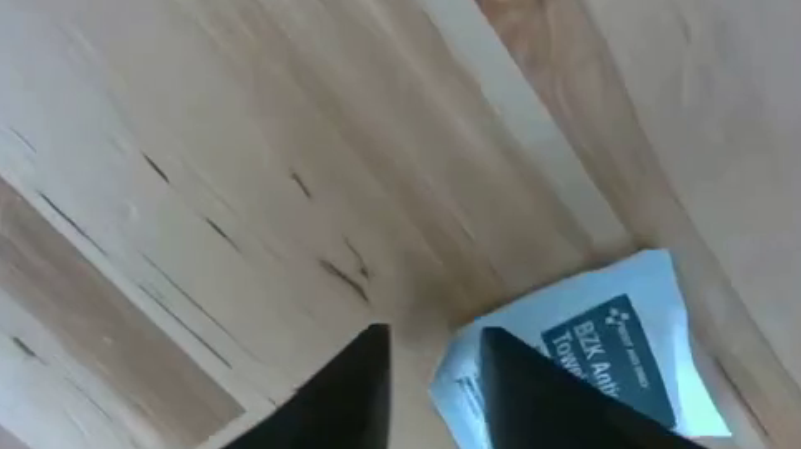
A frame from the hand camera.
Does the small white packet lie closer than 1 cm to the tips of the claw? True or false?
False.
